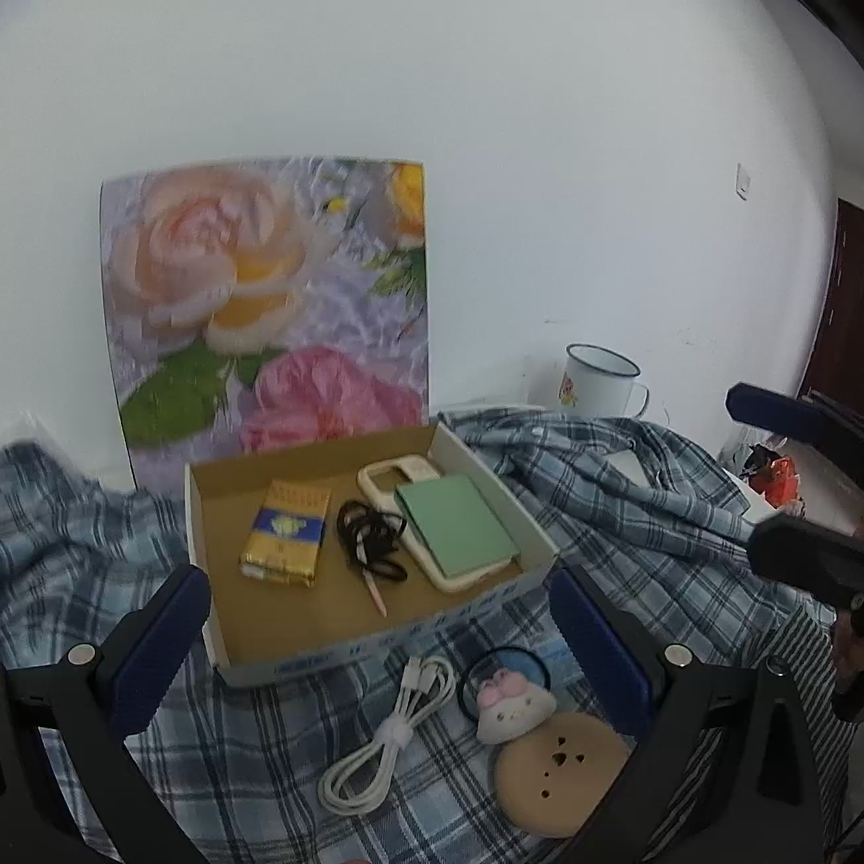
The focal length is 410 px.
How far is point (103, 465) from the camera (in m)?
0.368
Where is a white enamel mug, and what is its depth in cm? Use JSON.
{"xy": [597, 382], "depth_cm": 43.9}
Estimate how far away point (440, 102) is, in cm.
30.9
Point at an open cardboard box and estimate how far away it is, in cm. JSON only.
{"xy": [381, 641], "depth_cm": 22.0}
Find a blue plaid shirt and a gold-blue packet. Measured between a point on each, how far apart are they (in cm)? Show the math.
Blue plaid shirt: at (647, 518), depth ≈ 32.2 cm
Gold-blue packet: at (285, 535), depth ≈ 28.5 cm
Offset across the image ≈ 32.0 cm
Depth offset = 32.2 - 28.5 = 3.7 cm
Straight-line distance = sqrt(offset across the image^2 + depth offset^2) = sqrt(32.0^2 + 3.7^2) = 32.2 cm
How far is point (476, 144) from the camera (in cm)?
35.0
